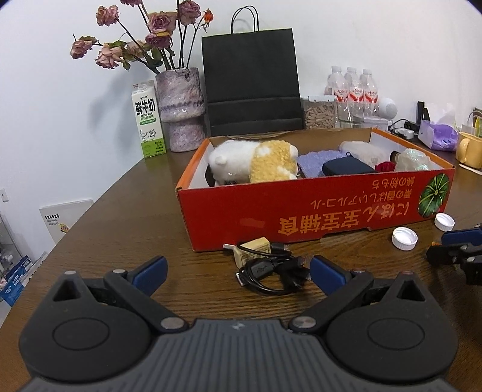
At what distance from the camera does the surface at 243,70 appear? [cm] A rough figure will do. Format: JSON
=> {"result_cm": 53}
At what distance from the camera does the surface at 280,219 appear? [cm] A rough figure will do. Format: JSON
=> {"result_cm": 20}
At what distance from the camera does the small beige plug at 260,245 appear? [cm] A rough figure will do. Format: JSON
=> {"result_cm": 19}
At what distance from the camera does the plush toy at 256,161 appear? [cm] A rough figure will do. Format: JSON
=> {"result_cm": 27}
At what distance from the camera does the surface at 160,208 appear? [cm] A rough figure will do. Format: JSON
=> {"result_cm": 33}
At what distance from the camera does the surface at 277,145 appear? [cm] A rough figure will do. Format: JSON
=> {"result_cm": 28}
